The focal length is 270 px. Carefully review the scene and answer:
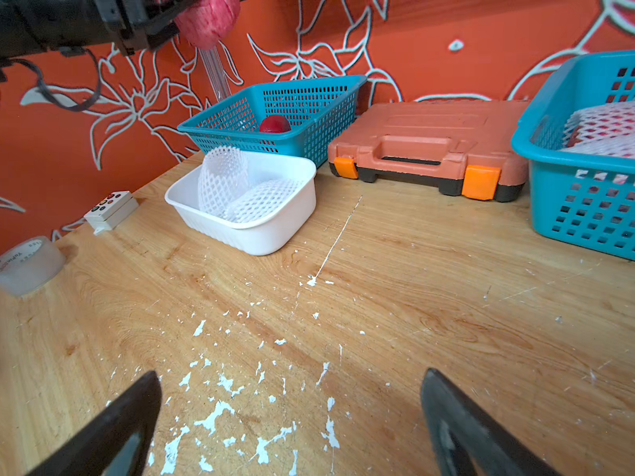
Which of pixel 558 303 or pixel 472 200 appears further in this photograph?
pixel 472 200

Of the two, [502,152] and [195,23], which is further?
[502,152]

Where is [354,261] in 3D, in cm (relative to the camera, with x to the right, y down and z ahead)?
(4.3, 2.6, 33.5)

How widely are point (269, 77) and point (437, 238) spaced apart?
0.59 meters

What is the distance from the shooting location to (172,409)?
9.43 inches

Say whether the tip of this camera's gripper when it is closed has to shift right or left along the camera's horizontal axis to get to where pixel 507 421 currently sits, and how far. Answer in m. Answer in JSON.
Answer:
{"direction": "right", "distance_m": 0.141}

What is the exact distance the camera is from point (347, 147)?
43.6cm

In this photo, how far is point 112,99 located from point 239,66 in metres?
0.33

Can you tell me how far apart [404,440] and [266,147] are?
0.40 m

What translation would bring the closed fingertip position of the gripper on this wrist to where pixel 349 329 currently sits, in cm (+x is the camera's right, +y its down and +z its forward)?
(3.9, 3.6, 17.5)

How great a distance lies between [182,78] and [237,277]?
0.64 metres

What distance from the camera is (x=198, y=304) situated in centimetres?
32.6

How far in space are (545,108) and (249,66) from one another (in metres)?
0.66

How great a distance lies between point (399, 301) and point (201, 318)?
0.23 metres

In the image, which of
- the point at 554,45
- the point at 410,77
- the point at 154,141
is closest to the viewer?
the point at 554,45

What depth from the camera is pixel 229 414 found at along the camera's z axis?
231 mm

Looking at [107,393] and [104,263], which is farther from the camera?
[104,263]

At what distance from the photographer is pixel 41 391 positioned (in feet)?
0.89

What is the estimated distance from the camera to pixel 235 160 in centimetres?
34.7

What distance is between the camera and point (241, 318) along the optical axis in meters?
0.30

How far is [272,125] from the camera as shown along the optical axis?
21.95 inches

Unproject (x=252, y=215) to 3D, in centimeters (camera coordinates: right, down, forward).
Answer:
(-8.7, -2.7, 34.2)

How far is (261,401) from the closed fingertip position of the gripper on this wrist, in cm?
16.8

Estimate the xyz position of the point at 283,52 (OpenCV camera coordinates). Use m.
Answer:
(-0.083, -0.415, 0.625)

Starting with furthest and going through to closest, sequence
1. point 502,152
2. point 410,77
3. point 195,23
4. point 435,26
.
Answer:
point 410,77, point 435,26, point 502,152, point 195,23

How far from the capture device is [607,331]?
0.24 metres

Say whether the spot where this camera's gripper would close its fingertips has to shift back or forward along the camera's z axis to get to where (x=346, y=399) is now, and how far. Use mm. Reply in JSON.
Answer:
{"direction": "forward", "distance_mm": 131}
